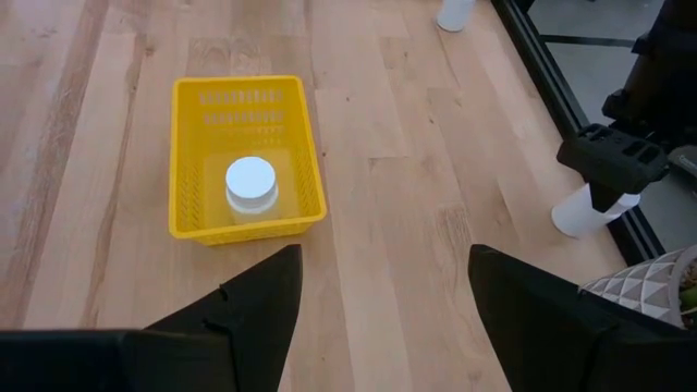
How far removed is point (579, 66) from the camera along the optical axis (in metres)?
1.96

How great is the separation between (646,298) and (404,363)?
17.2cm

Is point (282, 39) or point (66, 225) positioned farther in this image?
point (282, 39)

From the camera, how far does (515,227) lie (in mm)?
362

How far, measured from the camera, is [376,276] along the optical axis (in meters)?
0.31

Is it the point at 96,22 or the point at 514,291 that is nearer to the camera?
the point at 514,291

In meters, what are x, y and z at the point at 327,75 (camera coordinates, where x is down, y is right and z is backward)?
(-0.145, -0.026, -0.420)

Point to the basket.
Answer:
(245, 152)

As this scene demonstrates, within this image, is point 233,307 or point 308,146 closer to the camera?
point 233,307

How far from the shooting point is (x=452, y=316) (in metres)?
0.31

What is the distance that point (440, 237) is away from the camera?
0.34 metres

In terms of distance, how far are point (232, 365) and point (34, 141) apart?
1.256 ft

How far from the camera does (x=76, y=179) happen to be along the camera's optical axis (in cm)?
31.0

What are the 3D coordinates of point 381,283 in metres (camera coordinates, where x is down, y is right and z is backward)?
(0.076, 0.028, -0.311)

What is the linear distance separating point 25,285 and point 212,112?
0.20 meters

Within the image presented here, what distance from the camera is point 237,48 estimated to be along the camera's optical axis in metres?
0.42

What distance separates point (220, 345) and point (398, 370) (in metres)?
0.26

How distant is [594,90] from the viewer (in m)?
1.87
